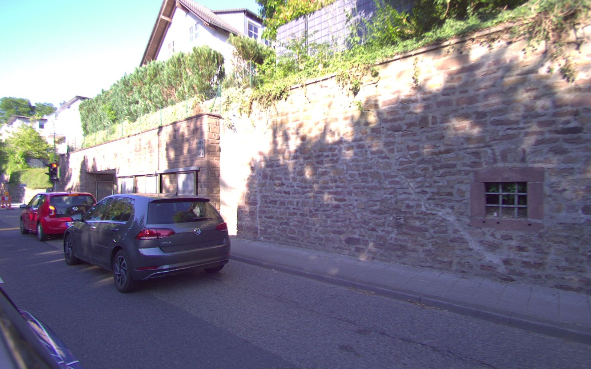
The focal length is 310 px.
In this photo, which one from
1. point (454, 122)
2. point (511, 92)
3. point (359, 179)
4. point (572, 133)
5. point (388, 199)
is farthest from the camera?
point (359, 179)

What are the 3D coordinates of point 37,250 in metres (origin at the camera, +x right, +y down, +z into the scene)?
(-6.41, 1.64, 7.75)

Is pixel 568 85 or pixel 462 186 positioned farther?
pixel 462 186

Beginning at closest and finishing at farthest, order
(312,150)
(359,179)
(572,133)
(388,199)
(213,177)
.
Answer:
(572,133), (388,199), (359,179), (312,150), (213,177)

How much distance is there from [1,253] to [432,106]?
10.0m

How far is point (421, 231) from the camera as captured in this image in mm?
5456

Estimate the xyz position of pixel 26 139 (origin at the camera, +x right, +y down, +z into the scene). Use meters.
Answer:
(-32.28, -5.28, 37.55)

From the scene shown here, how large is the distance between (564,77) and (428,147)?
1.94m

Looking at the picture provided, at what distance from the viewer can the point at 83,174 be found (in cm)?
1860

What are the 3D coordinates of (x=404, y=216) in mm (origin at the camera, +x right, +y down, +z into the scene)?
(2096, 586, 5651)

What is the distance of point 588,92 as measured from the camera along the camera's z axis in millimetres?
4040

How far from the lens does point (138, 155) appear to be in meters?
13.5

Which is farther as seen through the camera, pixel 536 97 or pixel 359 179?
pixel 359 179

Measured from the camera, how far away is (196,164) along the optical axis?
10451 mm

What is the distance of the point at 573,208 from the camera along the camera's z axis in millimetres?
4175

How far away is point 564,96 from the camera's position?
4.19 m

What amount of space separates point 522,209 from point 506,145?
0.99m

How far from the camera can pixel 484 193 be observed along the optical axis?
191 inches

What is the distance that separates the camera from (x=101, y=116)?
65.8ft

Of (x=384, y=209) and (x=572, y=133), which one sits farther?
(x=384, y=209)

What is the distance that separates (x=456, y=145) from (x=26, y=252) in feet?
31.5

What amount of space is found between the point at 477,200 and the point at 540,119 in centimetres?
139

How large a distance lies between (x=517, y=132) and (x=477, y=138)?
511 millimetres
